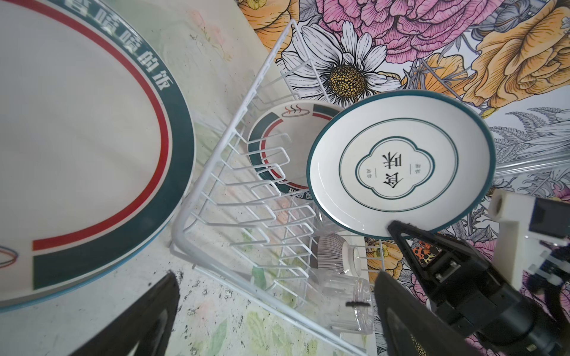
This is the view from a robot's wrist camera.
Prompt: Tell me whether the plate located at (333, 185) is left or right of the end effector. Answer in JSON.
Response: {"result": "right"}

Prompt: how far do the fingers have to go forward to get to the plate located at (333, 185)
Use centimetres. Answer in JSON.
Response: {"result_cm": 16.1}

